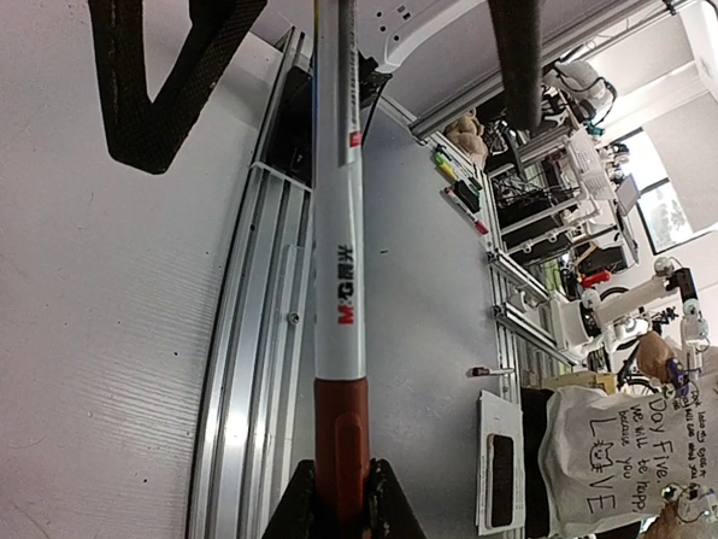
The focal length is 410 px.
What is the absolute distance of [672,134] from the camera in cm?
398.9

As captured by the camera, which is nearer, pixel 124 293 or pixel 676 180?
pixel 124 293

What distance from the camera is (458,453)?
0.532 metres

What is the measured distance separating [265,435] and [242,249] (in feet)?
0.604

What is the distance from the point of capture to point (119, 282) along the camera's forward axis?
310mm

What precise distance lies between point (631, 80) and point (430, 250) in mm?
5039

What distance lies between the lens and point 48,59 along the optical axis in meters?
0.303

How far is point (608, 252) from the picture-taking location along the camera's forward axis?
12.470 ft

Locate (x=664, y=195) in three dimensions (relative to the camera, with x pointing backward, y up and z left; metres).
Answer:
(-4.101, 0.902, -3.826)

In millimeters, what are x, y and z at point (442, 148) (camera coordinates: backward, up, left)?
(-810, 248, -173)

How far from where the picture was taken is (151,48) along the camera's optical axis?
1.325 ft

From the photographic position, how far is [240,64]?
50.4cm

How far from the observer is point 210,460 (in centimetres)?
30.6

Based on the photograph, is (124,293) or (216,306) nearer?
(124,293)

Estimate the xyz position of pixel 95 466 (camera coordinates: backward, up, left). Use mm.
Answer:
(-244, -151, 200)

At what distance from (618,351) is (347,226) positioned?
440.6 centimetres

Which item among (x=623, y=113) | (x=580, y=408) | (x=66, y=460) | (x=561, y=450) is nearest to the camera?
(x=66, y=460)

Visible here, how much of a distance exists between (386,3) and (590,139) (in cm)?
140.7

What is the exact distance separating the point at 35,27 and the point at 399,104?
61.3 cm

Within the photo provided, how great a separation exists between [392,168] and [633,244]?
2085 mm

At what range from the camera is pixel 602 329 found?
0.856 m

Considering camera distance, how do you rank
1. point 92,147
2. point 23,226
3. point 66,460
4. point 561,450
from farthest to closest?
point 561,450
point 92,147
point 23,226
point 66,460

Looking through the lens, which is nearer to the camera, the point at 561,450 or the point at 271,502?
the point at 271,502
